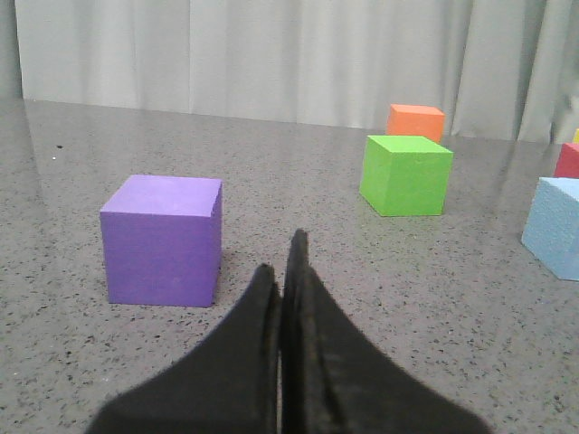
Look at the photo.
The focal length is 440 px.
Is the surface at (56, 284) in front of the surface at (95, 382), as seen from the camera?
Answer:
No.
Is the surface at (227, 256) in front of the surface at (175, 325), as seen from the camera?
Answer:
No.
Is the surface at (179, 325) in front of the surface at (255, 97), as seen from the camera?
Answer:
Yes.
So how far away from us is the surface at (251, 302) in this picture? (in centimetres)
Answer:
Approximately 10.0 cm.
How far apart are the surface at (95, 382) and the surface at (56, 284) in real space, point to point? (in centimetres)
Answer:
Approximately 9.3 cm.
